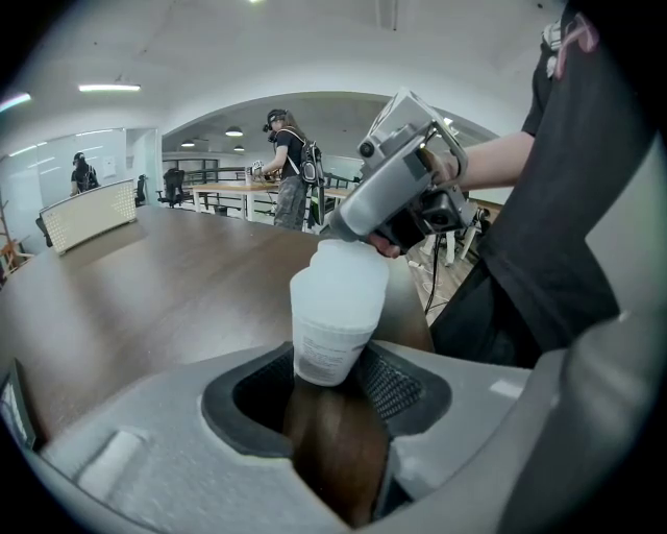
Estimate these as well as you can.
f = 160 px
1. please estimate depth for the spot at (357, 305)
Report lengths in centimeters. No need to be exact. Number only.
8
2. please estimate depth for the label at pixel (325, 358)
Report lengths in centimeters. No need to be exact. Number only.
9
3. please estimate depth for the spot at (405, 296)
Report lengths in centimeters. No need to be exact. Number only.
20
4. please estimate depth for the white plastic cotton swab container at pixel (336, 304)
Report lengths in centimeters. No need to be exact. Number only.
8
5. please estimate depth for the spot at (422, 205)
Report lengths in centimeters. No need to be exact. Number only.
14
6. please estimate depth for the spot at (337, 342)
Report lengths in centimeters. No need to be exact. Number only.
8
